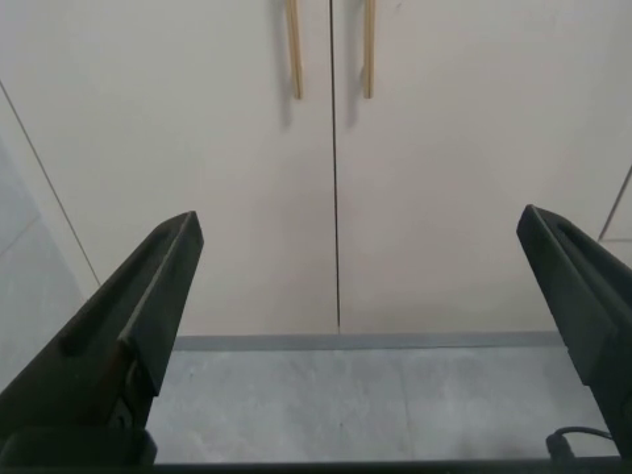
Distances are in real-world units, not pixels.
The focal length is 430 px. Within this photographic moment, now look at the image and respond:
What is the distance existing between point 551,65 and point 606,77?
0.071m

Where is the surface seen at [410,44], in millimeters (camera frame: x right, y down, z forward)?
(106, -216, 476)

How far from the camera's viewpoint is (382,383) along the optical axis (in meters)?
0.796

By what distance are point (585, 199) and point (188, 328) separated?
67.3cm

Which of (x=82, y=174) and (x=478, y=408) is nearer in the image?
(x=82, y=174)

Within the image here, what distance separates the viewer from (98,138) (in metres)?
0.559

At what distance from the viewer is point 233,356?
85.9 cm

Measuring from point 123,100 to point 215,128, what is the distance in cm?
11.3

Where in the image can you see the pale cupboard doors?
(464,170)

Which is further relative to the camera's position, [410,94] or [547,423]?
[547,423]

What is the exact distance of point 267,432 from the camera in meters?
0.738

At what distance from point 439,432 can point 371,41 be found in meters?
0.624

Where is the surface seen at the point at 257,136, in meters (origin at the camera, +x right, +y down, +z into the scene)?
(-0.074, -0.129, 0.550)

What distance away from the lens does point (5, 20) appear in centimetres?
47.8

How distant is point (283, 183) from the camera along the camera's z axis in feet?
1.936

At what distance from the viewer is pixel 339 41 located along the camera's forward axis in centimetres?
47.7

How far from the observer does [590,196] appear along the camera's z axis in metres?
0.585
